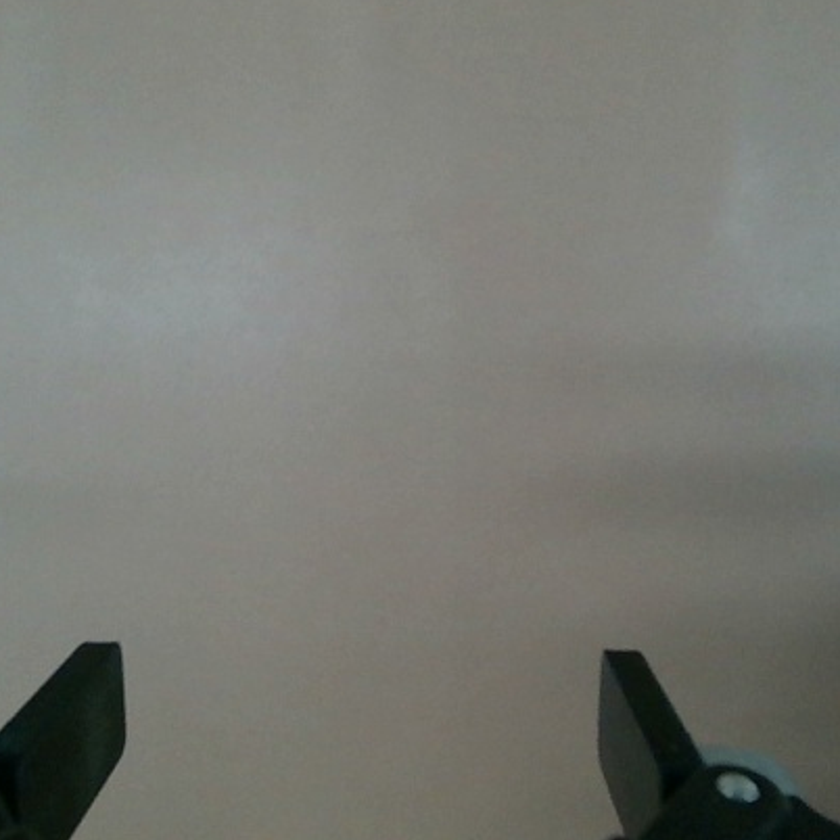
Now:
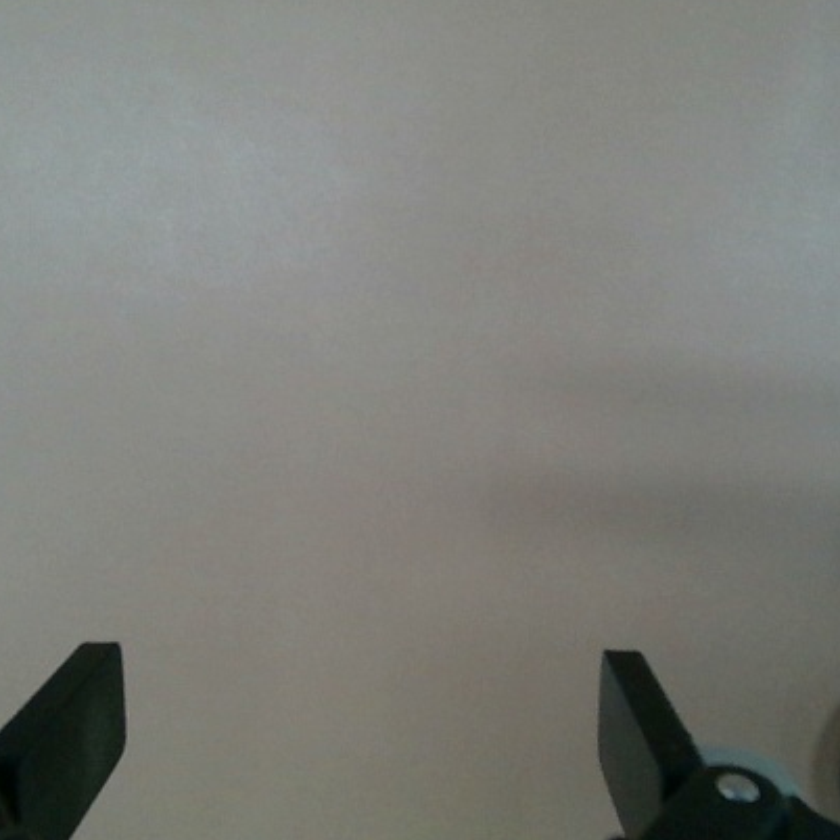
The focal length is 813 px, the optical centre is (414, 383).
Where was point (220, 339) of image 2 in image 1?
[149, 517]
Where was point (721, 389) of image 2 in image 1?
[693, 521]
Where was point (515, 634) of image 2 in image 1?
[498, 808]
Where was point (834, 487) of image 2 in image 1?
[836, 617]
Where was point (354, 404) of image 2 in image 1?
[296, 573]
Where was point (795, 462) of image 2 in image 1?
[787, 594]
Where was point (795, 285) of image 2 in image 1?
[760, 400]
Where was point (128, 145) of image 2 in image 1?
[37, 326]
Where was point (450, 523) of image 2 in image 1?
[413, 692]
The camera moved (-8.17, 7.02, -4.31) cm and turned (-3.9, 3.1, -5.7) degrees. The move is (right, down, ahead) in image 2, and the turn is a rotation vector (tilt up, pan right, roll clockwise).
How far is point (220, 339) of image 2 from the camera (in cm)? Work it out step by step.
In image 1: (149, 517)
Lens distortion: small
Without the rotation = (149, 517) rotated by (3.9, -3.1, 5.7) degrees = (92, 433)
Shift in x = 92 - 220 = -128 px
Pixels from centre = 92 - 414 = -322 px
Depth = (focal length · move right - pixels from centre · move ahead) / shift = (813 · (-8.17) - (-322) · (-4.31)) / (-128) = (-6642.21 - 1387.82) / (-128) = -8030.03 / (-128) = 62.7 cm
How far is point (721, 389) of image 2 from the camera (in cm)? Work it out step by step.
In image 1: (693, 521)
Lens distortion: small
Without the rotation = (693, 521) rotated by (3.9, -3.1, 5.7) degrees = (630, 487)
Shift in y = 487 - 389 = 98 px
Pixels from centre = 487 - 383 = 104 px
Depth = (focal length · move down - pixels from centre · move ahead) / shift = (813 · 7.02 - 104 · (-4.31)) / 98 = (5707.26 - (-448.24)) / 98 = 6155.5 / 98 = 62.8 cm
